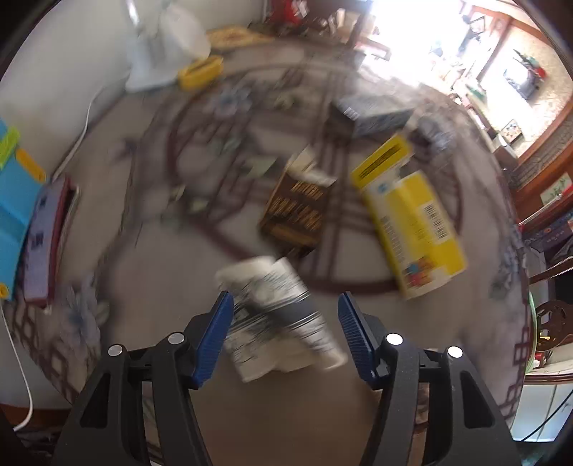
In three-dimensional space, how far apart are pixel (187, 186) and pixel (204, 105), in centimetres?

15.3 centimetres

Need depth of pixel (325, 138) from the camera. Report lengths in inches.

9.9 inches

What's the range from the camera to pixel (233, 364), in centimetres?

15.0 centimetres

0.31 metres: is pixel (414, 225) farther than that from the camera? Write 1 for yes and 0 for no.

0

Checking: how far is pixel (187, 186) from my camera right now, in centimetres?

20.4 centimetres

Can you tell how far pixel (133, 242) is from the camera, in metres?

0.176 metres

